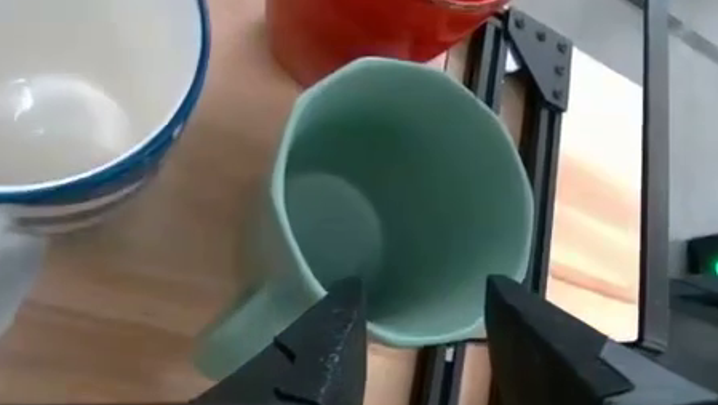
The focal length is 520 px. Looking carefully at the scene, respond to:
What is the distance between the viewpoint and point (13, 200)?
0.104 meters

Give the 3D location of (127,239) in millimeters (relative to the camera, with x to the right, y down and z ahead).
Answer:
(-110, 18, 251)

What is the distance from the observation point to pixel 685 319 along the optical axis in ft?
4.362

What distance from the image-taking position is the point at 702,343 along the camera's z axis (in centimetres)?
134.4

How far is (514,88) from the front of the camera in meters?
0.370

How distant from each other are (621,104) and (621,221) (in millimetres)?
103

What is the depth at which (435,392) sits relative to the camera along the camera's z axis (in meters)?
0.284

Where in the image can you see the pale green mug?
(397, 194)

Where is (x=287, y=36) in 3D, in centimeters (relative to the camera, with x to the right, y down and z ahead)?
(-3.0, -7.1, 22.3)

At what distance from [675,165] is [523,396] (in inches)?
81.89

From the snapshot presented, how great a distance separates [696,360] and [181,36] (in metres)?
1.582

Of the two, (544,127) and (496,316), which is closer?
(496,316)

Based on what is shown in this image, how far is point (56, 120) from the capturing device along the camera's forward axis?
0.204 metres

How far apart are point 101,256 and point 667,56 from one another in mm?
244

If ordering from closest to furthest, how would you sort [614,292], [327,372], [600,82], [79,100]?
[327,372]
[79,100]
[614,292]
[600,82]

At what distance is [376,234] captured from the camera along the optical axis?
25.1cm

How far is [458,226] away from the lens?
205 mm

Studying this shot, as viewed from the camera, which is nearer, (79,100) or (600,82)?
(79,100)
